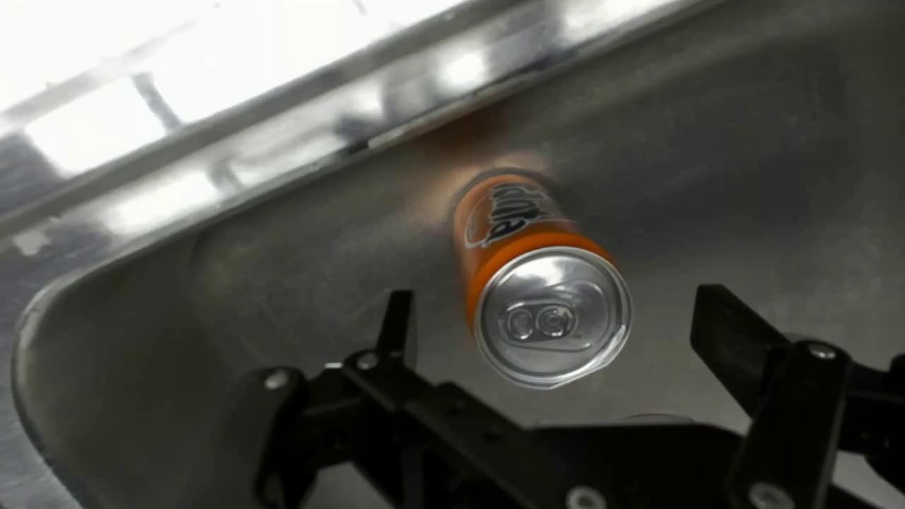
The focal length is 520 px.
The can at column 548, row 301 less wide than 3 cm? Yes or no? no
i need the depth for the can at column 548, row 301 17.0 cm
